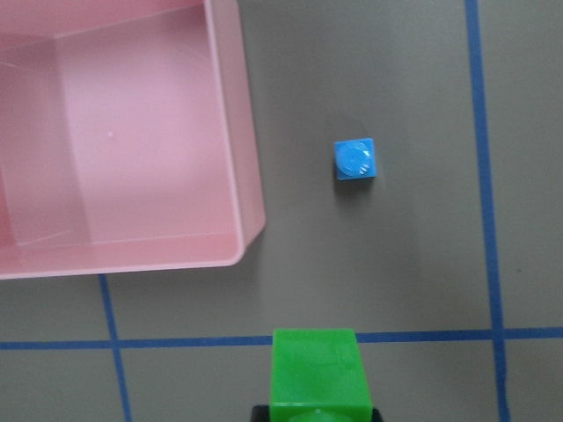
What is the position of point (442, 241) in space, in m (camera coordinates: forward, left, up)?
(0.361, -0.142, -0.028)

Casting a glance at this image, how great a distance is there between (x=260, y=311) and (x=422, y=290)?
0.512ft

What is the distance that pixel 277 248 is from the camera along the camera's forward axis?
39.6cm

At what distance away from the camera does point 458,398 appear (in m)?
0.372

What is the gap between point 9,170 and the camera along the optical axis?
1.501ft

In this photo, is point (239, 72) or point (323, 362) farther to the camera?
point (239, 72)

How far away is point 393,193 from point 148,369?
1.049 ft

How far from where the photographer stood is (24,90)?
1.448ft

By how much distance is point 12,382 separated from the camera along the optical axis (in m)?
0.489

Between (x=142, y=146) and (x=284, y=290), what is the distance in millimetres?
205

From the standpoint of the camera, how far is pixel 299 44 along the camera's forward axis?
37.2 centimetres

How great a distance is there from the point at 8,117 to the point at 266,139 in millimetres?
298

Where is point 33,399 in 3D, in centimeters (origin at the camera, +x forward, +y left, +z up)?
(48.5, 29.8, -22.8)

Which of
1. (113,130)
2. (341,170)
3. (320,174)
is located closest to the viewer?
(341,170)

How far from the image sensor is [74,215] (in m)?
0.444

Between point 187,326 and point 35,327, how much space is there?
7.65 inches

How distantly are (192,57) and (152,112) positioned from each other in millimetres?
68

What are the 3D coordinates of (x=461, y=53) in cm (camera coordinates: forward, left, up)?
(34.3, -15.1, 13.2)

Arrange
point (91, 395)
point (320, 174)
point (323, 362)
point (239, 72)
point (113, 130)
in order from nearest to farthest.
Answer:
point (323, 362)
point (239, 72)
point (320, 174)
point (113, 130)
point (91, 395)

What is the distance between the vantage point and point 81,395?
46.7 centimetres

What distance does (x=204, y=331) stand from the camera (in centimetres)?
42.3

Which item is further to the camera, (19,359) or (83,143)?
(19,359)
